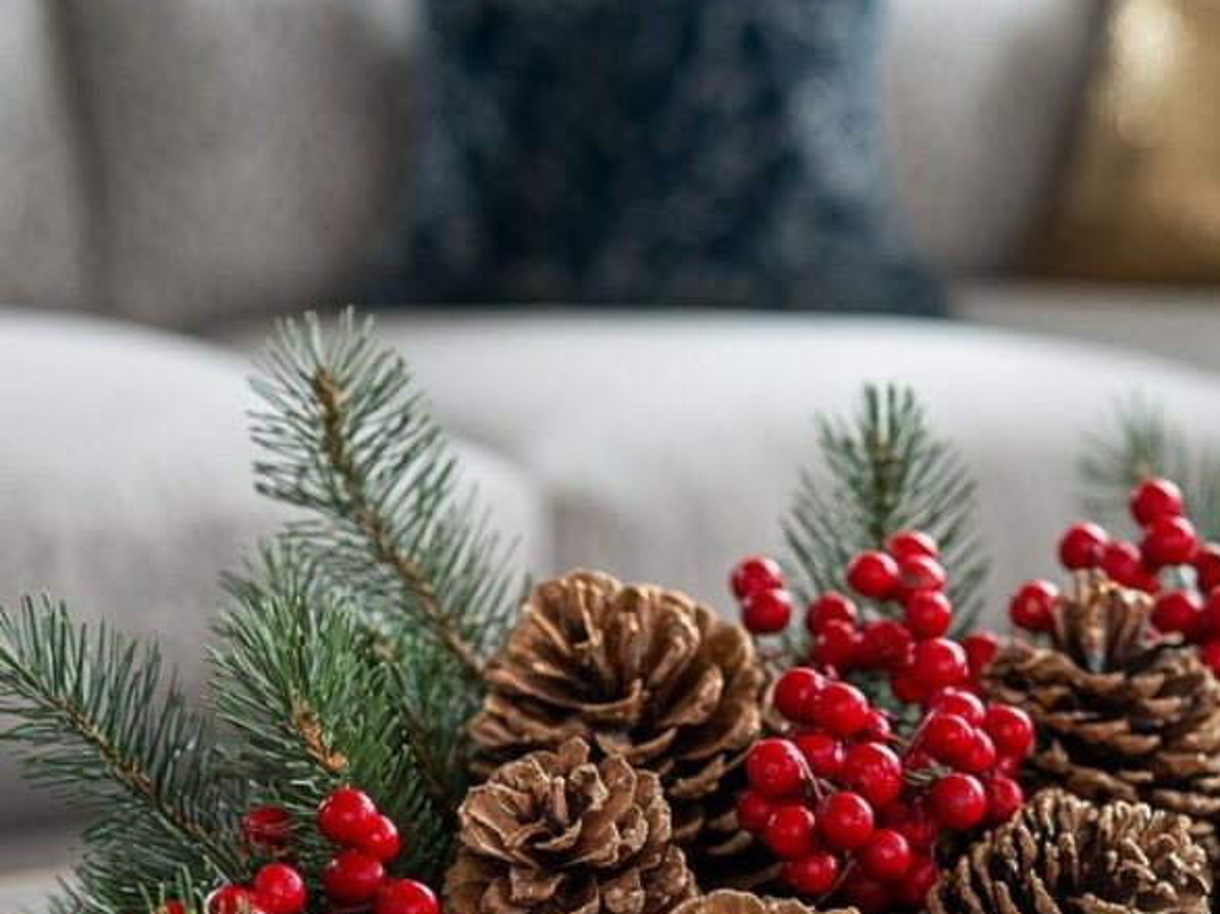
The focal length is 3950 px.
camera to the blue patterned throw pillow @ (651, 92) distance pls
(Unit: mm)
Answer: Roughly 3785 mm
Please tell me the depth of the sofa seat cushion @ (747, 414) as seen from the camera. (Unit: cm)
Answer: Roughly 320.5 cm
